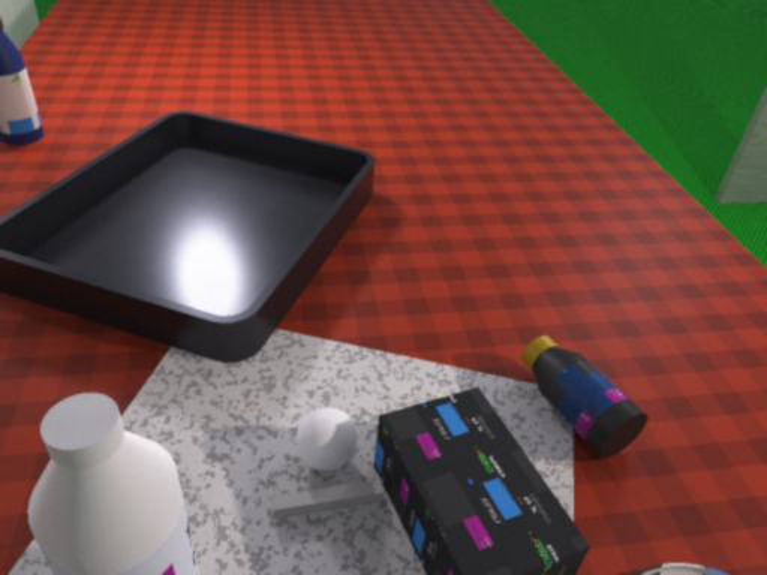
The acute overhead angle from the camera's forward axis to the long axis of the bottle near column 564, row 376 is 33°.
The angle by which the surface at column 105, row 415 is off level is 0°.
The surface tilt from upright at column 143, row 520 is 30°.
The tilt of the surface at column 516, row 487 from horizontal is 0°.
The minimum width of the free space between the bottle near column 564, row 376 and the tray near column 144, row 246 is 21.0 centimetres.
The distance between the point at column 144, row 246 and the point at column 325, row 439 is 31.7 centimetres.
